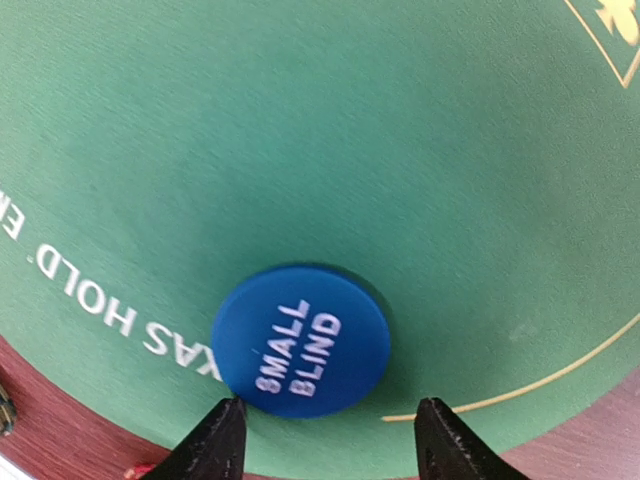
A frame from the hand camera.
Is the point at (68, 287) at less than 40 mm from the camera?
No.
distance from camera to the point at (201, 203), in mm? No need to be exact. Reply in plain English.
It's roughly 79 mm from the lens.
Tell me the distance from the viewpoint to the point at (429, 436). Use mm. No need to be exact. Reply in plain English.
Around 76 mm.
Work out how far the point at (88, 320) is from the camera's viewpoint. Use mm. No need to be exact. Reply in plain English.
85 mm from the camera.
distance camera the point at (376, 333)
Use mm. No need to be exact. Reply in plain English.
Approximately 87 mm.
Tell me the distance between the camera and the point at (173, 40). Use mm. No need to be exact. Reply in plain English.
It's roughly 69 mm from the lens.
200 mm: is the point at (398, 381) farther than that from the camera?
No.
